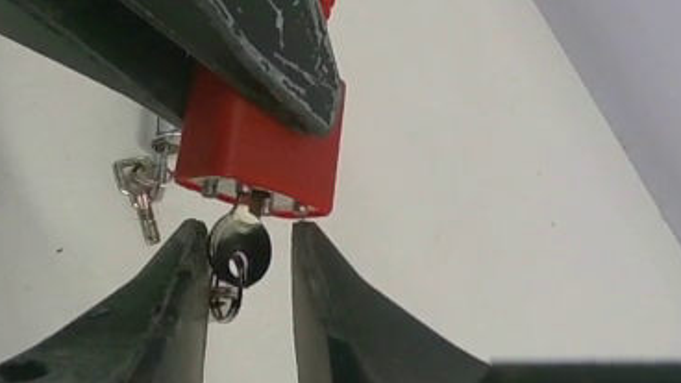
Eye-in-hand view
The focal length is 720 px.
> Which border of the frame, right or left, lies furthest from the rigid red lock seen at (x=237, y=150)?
Right
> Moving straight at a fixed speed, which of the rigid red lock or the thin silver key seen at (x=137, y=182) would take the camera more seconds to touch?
The thin silver key
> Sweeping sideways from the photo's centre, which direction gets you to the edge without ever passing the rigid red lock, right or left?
Right
